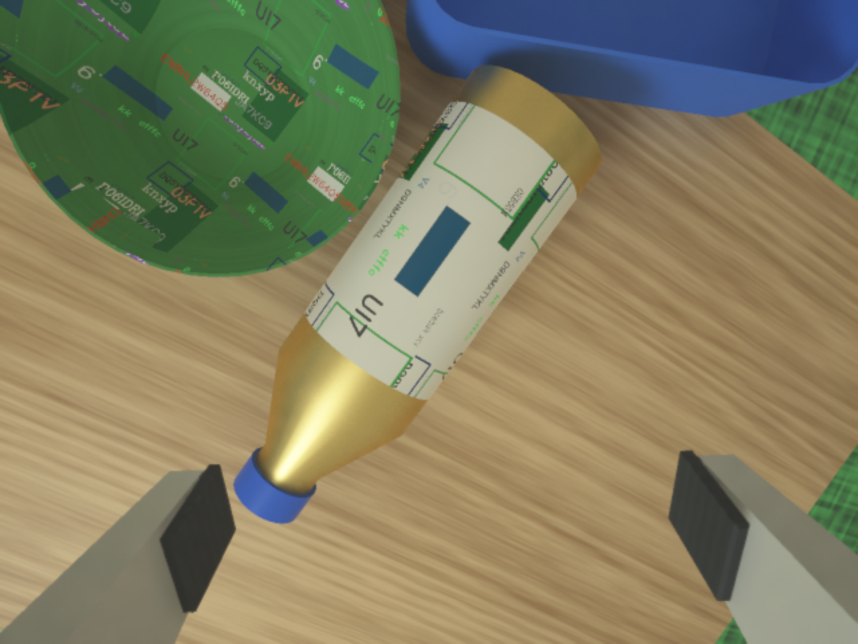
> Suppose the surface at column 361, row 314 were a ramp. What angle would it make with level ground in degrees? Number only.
28
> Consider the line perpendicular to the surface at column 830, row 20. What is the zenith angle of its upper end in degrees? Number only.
90
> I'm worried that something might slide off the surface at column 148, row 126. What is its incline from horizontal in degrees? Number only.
42
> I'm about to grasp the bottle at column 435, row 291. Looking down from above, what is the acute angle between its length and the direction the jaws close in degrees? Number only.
52
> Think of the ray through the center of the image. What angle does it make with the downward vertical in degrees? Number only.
13
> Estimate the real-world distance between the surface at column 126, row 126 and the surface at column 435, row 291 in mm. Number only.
134
